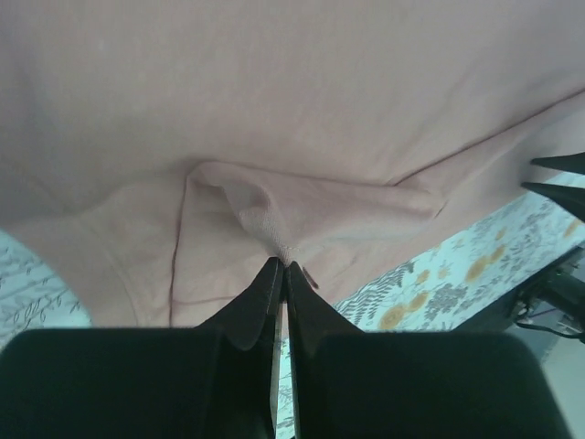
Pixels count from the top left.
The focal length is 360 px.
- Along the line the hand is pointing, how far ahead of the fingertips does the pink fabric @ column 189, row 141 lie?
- 67 millimeters
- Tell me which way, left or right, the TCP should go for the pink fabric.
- Left
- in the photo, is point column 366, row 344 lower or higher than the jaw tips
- Lower
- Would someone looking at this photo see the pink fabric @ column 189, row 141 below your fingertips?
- No
